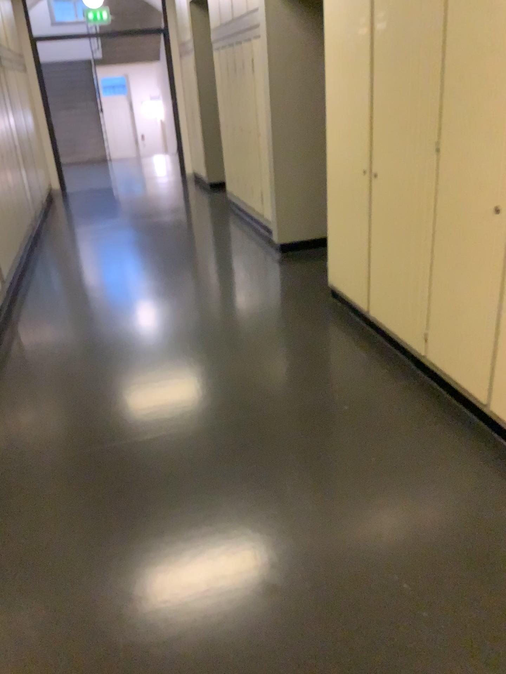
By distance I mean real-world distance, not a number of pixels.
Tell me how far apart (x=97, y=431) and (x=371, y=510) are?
4.30ft

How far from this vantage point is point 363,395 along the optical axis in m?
2.76

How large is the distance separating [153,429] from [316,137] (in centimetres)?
326

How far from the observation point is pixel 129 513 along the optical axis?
211 cm

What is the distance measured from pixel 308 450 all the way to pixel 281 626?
85cm

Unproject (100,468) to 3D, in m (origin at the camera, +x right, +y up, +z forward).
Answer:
(-0.64, -0.59, 2.38)

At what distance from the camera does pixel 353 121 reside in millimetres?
3107

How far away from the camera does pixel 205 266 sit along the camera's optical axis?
481cm

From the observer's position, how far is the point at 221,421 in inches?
104

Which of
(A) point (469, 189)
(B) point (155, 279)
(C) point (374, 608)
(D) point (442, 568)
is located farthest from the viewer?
(B) point (155, 279)

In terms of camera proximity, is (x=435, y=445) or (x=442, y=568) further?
(x=435, y=445)

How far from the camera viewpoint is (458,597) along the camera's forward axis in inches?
66.1

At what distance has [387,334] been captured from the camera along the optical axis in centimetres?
319

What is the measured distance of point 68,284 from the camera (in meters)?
4.64

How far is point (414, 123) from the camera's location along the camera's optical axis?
2.52 m

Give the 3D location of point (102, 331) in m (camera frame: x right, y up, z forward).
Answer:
(-0.98, -0.01, 3.72)

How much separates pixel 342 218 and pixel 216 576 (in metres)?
2.32

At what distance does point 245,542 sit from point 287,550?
0.49 feet

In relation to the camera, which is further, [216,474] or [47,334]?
[47,334]

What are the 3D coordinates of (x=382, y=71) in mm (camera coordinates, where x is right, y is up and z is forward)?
(628, 1248, 2723)

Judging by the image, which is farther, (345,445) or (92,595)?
(345,445)

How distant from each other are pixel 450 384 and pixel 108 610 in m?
1.70

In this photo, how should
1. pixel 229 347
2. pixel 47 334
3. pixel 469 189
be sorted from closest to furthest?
pixel 469 189, pixel 229 347, pixel 47 334
